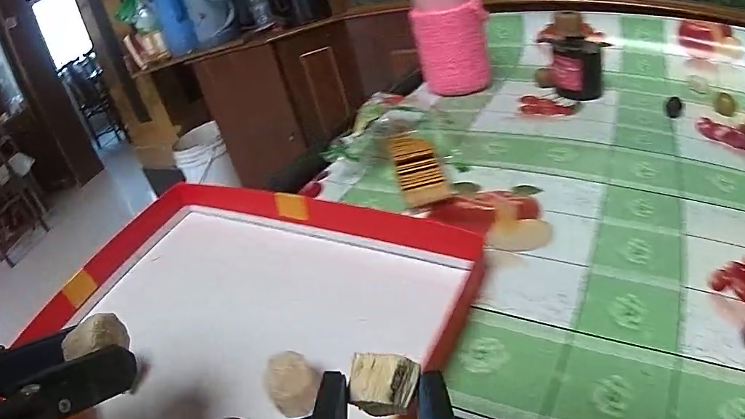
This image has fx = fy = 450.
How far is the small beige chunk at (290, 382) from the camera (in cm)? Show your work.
Real size ~ 2.8 cm
Edge pixels: (282, 413), (299, 353)
Apparent size = sqrt((299 - 282)**2 + (413 - 353)**2) = 62 px
Depth = focal length * real size / apparent size = 450 * 2.8 / 62 = 20.3 cm
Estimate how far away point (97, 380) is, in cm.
13.7
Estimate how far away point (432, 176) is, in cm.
32.6
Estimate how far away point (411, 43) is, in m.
1.25
